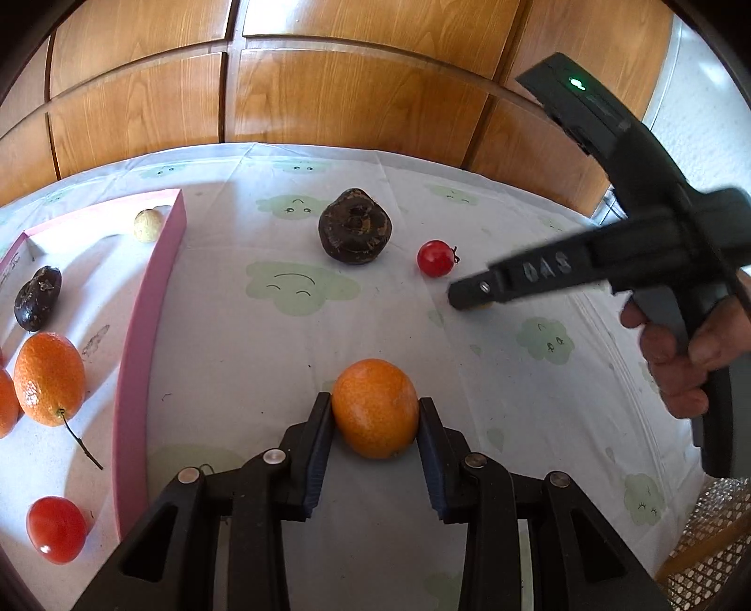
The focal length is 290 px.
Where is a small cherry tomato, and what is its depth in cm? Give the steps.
Location: (437, 257)
Edge pixels: (418, 251), (453, 267)
Apparent span = sqrt((453 - 418)**2 + (267 - 251)**2) = 38 px
True span ~ 2.6 cm
Distance = focal length * true span / apparent span = 290 * 2.6 / 38 = 19.8 cm
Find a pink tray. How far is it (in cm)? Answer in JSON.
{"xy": [141, 339], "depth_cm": 9.6}
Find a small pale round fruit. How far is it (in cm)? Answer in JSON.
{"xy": [148, 226], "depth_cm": 13.9}
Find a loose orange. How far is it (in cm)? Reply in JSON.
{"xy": [376, 408], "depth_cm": 9.8}
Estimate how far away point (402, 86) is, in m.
0.296
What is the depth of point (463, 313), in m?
0.181
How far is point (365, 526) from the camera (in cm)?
9.1
